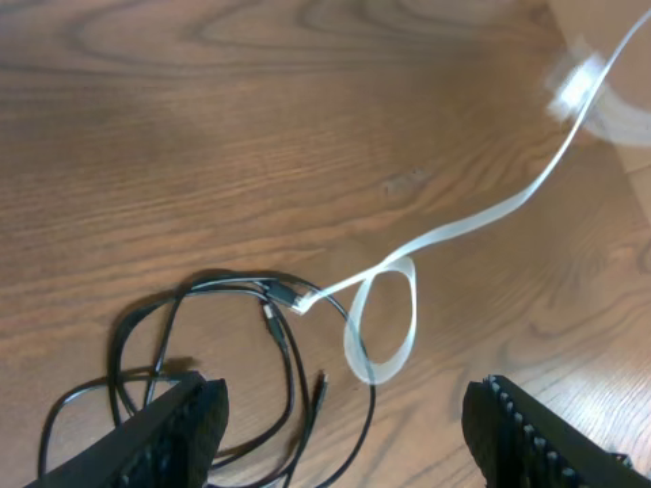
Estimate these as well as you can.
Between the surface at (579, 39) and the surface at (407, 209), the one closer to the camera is the surface at (407, 209).
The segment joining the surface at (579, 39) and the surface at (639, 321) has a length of 51 centimeters.
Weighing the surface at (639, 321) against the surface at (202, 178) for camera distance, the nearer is the surface at (202, 178).
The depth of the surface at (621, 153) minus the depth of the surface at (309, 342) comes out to 36 centimeters.
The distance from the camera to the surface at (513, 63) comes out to 69 centimeters.
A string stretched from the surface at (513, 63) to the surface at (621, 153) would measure 28 centimeters.
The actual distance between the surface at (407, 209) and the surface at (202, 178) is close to 23 centimeters.
